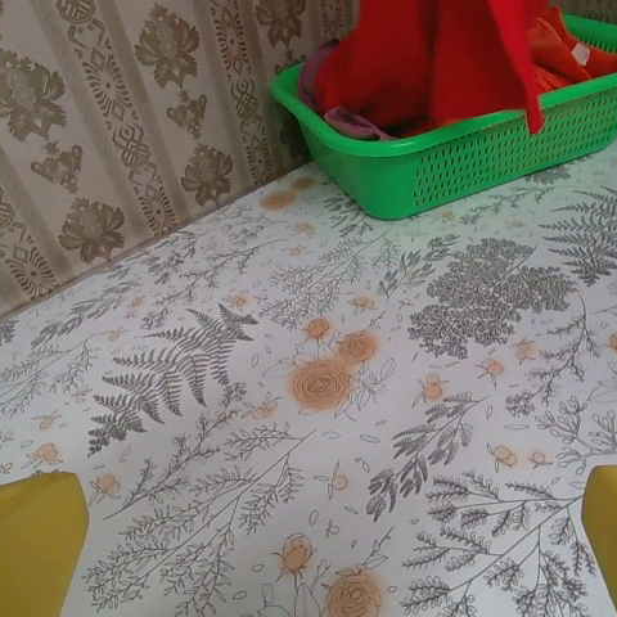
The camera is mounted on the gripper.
Q: Is the robot's tool lined up with the purple cloth at pixel <351, 125>, allowing 0.05 metres of error? Yes or no?
A: yes
Q: Compute the distance along the gripper's forward axis from the finger tips to the purple cloth at pixel <351, 125>. Give it in metres.
A: 0.402 metres
